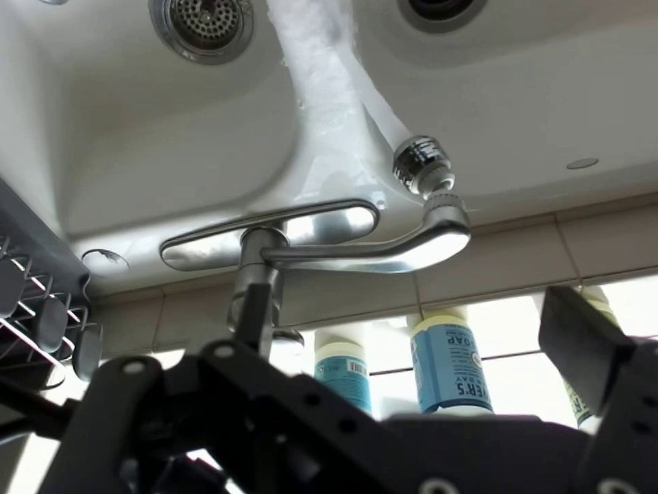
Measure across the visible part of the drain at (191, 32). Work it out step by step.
Actual size ≈ 11.3 cm
Endpoints: (157, 32), (251, 32)
Size in pixels = 251 - 157 = 94 px
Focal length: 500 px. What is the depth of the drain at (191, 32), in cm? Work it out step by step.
Distance from the camera = focal length · actual size / size in pixels = 500 · 11.3 / 94 = 60.1 cm
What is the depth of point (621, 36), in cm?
61.8
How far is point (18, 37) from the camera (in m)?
0.565
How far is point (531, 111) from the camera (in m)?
0.586
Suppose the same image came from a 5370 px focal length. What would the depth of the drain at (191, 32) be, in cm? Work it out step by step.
Distance from the camera = focal length · actual size / size in pixels = 5370 · 11.3 / 94 = 645.5 cm
